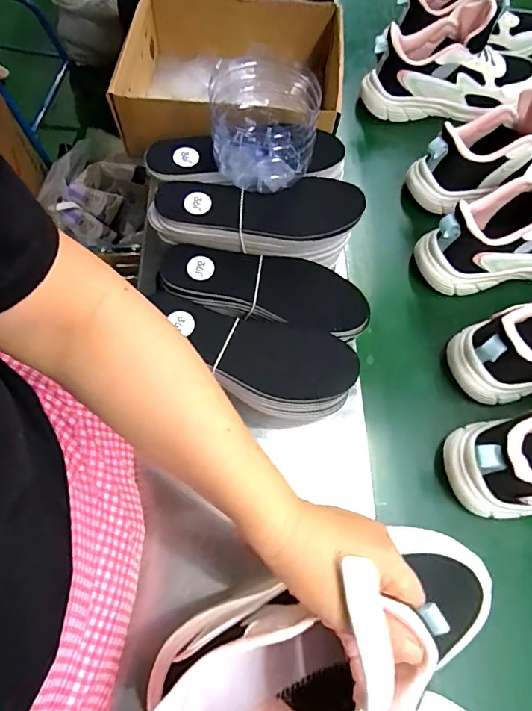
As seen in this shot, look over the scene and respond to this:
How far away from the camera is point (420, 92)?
0.629 metres

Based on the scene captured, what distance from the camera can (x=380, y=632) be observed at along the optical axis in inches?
11.51

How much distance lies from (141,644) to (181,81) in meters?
0.683

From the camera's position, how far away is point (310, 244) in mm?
469

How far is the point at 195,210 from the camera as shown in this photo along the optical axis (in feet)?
1.519

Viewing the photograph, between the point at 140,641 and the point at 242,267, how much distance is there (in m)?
0.370

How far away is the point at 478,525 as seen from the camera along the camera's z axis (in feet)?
1.573

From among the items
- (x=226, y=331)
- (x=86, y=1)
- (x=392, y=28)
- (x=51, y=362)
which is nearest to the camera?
(x=51, y=362)

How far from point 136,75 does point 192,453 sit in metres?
0.519

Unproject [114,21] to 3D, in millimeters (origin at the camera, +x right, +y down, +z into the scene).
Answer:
(-512, -1132, 1452)

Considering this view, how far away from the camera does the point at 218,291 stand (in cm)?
46.7

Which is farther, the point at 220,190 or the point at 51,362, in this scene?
the point at 220,190

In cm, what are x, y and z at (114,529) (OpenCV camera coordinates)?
(-10.9, 12.1, 36.3)

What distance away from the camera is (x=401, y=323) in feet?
1.807

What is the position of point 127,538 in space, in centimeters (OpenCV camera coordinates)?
(-10.2, 13.0, 37.3)

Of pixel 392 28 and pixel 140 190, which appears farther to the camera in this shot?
pixel 140 190

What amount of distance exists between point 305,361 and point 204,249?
16.0 cm

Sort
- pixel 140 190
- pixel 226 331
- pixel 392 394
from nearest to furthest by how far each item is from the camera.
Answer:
pixel 226 331
pixel 392 394
pixel 140 190

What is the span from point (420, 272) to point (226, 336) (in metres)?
0.269

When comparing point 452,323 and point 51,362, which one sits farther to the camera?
point 452,323

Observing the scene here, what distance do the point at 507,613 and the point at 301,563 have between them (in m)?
0.274

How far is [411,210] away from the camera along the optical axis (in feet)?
1.987

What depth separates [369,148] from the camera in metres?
0.692
